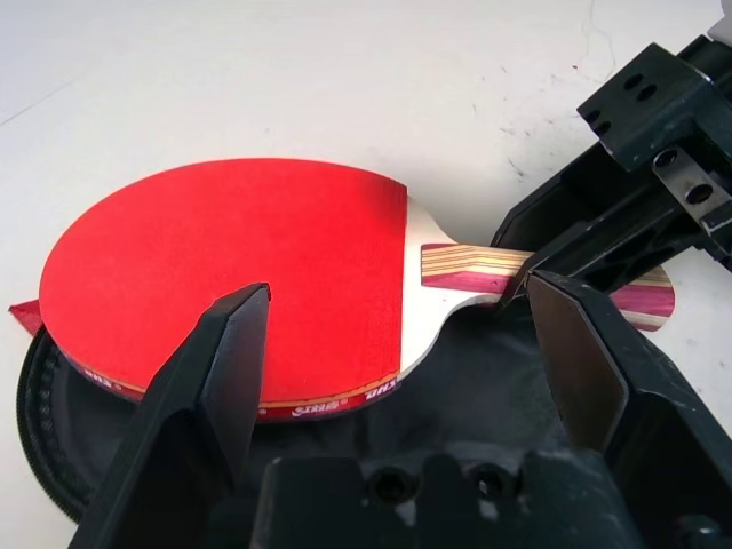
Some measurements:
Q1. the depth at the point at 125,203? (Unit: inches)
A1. approximately 8 in

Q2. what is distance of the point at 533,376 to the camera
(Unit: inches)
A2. approximately 8 in

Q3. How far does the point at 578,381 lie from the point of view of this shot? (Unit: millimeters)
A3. approximately 93 mm

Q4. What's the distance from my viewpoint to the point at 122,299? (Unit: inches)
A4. approximately 7 in

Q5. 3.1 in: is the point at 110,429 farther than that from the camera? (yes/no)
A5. yes

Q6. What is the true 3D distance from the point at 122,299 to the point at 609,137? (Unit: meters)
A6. approximately 0.18 m

